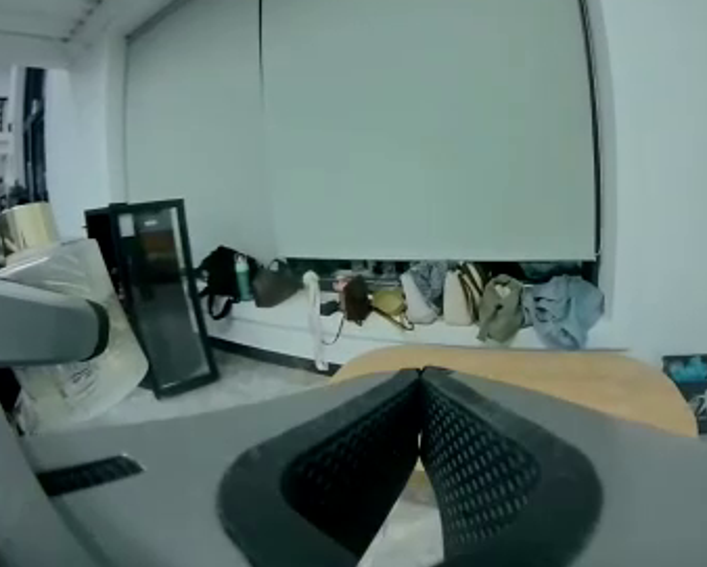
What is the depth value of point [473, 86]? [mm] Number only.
1148
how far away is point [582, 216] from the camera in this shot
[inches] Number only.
44.8
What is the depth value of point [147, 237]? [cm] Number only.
157.4
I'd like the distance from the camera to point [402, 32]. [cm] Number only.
119.4
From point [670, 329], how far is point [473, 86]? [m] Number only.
1.378
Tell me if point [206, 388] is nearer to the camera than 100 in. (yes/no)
Yes
